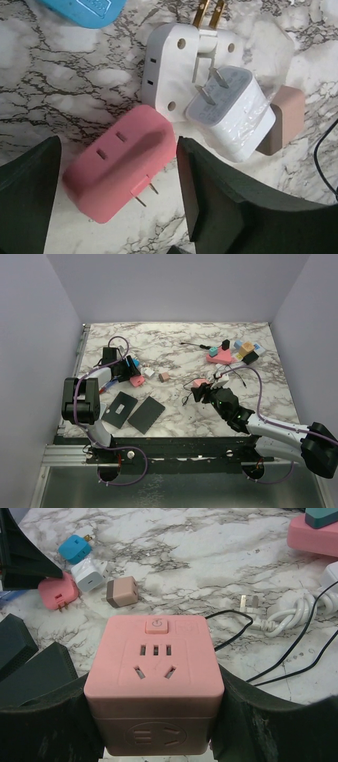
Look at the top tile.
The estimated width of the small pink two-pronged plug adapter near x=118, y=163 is 3 inches.
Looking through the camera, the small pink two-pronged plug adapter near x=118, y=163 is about 6 inches away.
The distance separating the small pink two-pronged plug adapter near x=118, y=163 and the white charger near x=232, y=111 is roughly 3 inches.
